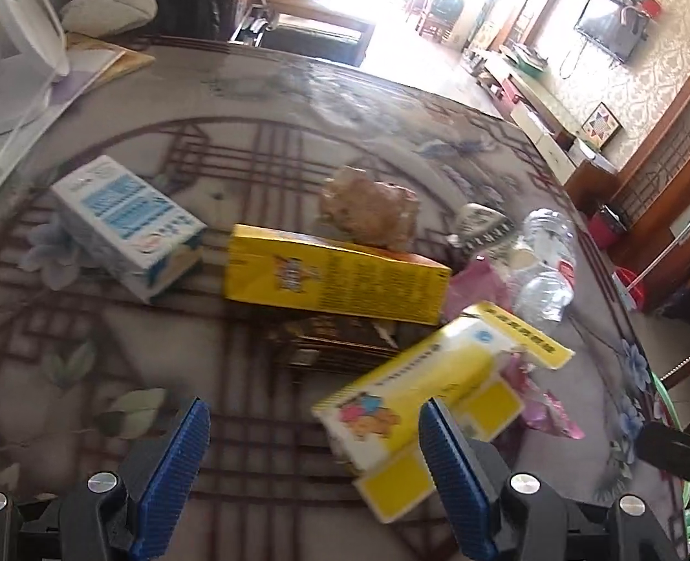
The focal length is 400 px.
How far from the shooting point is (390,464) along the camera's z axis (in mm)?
192

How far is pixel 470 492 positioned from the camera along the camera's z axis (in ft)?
0.24

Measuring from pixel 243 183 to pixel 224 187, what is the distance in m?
0.02

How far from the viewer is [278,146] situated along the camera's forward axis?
1.222 feet

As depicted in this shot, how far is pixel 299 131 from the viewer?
1.321ft

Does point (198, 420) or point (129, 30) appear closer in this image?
point (198, 420)

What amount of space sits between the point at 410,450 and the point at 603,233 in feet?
8.13

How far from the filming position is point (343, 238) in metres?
0.32

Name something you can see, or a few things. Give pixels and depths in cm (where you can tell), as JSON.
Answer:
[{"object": "clear plastic bottle", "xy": [548, 259]}, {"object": "crumpled brown wad", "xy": [370, 204], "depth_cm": 27.0}, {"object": "white-and-blue box", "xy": [130, 226], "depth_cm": 21.3}, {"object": "long yellow carton", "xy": [337, 285], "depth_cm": 22.3}]

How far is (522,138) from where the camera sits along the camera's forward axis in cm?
63.9

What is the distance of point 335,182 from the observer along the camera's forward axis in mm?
281

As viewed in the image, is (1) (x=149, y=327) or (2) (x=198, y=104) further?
(2) (x=198, y=104)

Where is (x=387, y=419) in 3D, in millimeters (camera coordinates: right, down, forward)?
(21, 66, 183)

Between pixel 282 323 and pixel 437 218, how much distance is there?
22.7cm

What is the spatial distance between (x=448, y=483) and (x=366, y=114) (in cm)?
47.1

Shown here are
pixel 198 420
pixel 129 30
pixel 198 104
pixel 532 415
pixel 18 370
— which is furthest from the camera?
pixel 129 30

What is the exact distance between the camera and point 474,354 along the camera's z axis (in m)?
0.21

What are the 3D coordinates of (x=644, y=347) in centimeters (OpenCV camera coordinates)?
(168.2, 33.3, 173.3)
